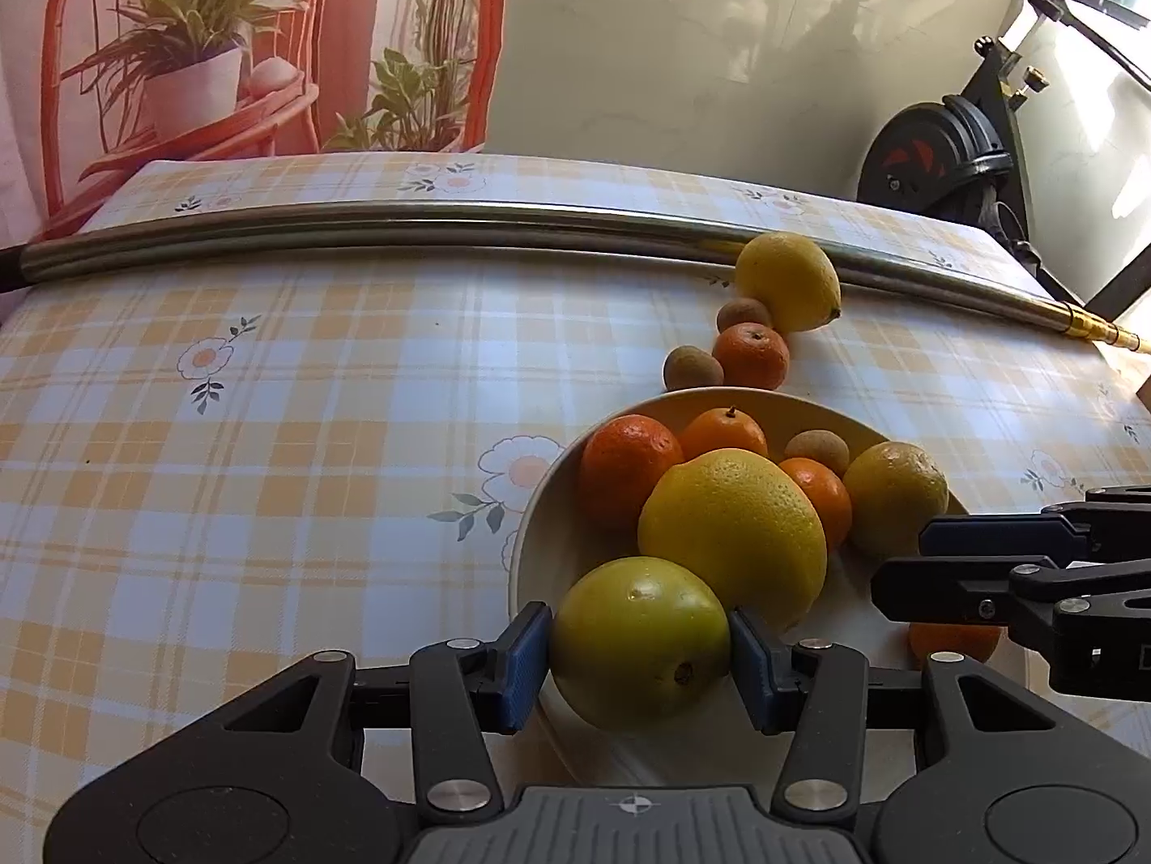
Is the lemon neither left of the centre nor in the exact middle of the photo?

yes

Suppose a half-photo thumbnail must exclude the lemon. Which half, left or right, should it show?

left

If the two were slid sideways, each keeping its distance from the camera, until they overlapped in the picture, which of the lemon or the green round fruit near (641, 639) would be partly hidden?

the lemon

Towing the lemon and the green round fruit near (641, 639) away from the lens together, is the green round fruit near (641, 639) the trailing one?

yes

